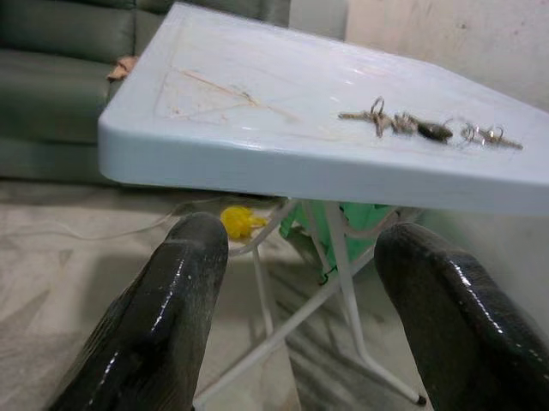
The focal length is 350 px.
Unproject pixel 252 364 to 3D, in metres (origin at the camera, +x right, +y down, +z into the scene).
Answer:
(-0.058, 0.367, 0.807)

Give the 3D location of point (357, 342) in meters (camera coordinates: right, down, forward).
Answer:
(0.182, 0.313, 0.798)

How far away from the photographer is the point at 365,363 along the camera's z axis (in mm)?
838

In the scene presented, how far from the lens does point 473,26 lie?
1.017m

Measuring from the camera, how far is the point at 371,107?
421mm

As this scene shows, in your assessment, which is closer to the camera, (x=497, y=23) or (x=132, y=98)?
(x=132, y=98)

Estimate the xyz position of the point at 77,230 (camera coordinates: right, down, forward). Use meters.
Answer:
(-0.646, 0.079, 1.124)

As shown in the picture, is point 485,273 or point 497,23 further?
point 497,23

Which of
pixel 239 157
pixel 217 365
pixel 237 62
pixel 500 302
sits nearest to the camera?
pixel 500 302

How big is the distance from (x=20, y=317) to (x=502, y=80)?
138.5cm

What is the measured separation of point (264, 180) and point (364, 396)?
818 millimetres

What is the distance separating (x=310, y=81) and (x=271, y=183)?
247 mm

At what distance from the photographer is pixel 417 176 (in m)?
0.305

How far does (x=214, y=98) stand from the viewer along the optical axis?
33.7 centimetres

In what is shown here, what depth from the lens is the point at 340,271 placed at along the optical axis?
0.671m

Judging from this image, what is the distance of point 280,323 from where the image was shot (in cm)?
101.4

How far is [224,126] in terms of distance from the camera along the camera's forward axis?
0.937 feet

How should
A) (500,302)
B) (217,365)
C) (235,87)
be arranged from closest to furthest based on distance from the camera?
(500,302) < (235,87) < (217,365)

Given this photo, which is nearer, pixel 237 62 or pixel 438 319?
pixel 438 319

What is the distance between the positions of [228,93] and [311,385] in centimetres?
78.0

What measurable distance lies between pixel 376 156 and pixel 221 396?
738 millimetres

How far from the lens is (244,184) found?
275 millimetres

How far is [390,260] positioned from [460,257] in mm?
23
